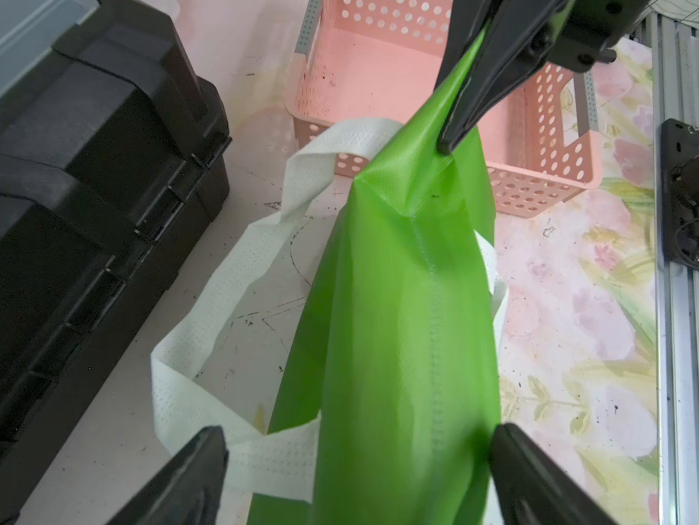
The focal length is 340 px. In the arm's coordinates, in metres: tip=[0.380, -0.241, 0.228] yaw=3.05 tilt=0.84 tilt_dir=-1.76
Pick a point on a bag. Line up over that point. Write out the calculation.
Bag: at (386, 415)
Spot straight below the gripper: (358, 444)
Offset right in the picture: about 0.006 m
Offset up in the picture: about 0.008 m
Picture right, in the arm's axes = (cos(yaw), sin(yaw)) = (cos(3.05), sin(3.05)) = (-0.996, 0.091)
Picture up, in the arm's axes = (-sin(yaw), cos(yaw)) = (-0.091, -0.996)
Move = offset right * picture right + offset up * picture up = 0.006 * (-0.996, 0.091) + 0.008 * (-0.091, -0.996) = (-0.007, -0.007) m
Goal = tip + move = (0.380, -0.241) + (-0.007, -0.007) = (0.373, -0.248) m
Distance to move = sqrt((-0.007)^2 + (-0.007)^2) = 0.010 m
Lined up before moving (within 0.02 m)? 0.010 < 0.02, so yes
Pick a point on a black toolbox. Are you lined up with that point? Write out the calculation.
Black toolbox: at (51, 207)
Spot straight below the gripper: (358, 444)
Offset right in the picture: about -0.133 m
Offset up in the picture: about 0.086 m
Picture right, in the arm's axes = (cos(yaw), sin(yaw)) = (cos(3.05), sin(3.05)) = (-0.996, 0.091)
Picture up, in the arm's axes = (-sin(yaw), cos(yaw)) = (-0.091, -0.996)
Move = offset right * picture right + offset up * picture up = -0.133 * (-0.996, 0.091) + 0.086 * (-0.091, -0.996) = (0.125, -0.098) m
Goal = tip + move = (0.380, -0.241) + (0.125, -0.098) = (0.505, -0.339) m
Distance to move = sqrt(0.125^2 + (-0.098)^2) = 0.159 m
Lined up (within 0.02 m)? 0.159 >= 0.02, so no
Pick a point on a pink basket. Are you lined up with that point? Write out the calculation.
Pink basket: at (366, 63)
Spot straight below the gripper: (358, 444)
Offset right in the picture: about 0.032 m
Offset up in the picture: about 0.367 m
Picture right, in the arm's axes = (cos(yaw), sin(yaw)) = (cos(3.05), sin(3.05)) = (-0.996, 0.091)
Picture up, in the arm's axes = (-sin(yaw), cos(yaw)) = (-0.091, -0.996)
Move = offset right * picture right + offset up * picture up = 0.032 * (-0.996, 0.091) + 0.367 * (-0.091, -0.996) = (-0.065, -0.363) m
Goal = tip + move = (0.380, -0.241) + (-0.065, -0.363) = (0.315, -0.604) m
Distance to move = sqrt((-0.065)^2 + (-0.363)^2) = 0.369 m
Lined up (within 0.02 m)? 0.369 >= 0.02, so no
